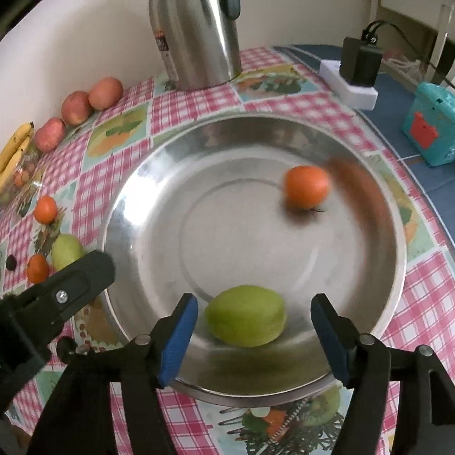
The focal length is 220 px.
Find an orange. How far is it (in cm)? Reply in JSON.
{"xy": [307, 187], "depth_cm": 15.2}
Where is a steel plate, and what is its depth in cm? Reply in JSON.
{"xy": [387, 282], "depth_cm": 12.0}
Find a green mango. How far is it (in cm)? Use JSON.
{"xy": [246, 316], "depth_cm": 11.7}
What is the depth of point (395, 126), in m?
0.214
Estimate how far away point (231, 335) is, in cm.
11.9
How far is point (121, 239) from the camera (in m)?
0.158
